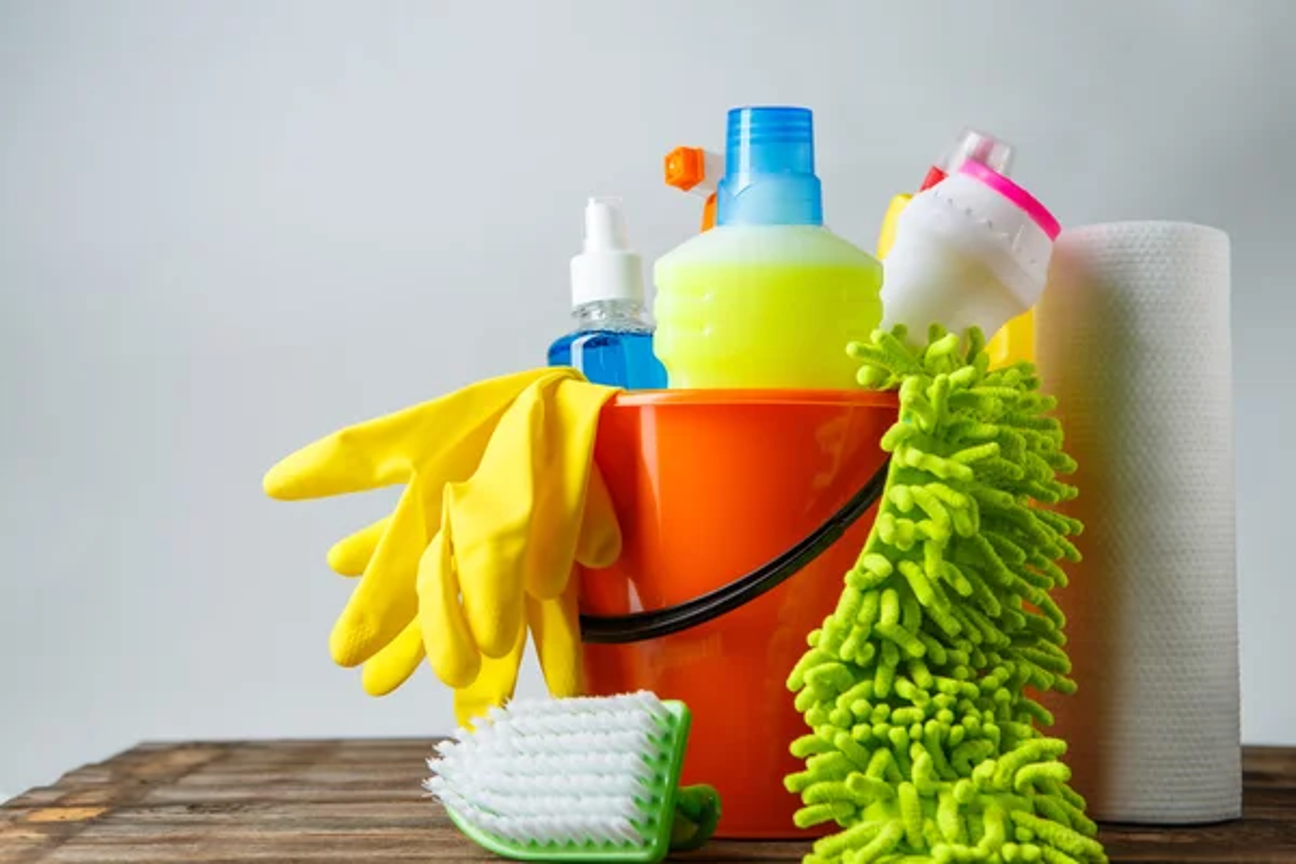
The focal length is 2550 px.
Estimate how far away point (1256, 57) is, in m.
1.66
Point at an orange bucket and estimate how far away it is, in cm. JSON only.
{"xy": [729, 569], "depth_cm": 111.6}
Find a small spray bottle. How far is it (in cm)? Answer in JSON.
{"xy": [610, 307], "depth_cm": 125.8}
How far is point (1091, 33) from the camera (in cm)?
168.1
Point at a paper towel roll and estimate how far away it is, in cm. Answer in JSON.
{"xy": [1148, 517], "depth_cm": 114.8}
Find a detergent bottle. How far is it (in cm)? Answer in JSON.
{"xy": [765, 273], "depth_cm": 111.7}
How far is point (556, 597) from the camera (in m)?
1.14
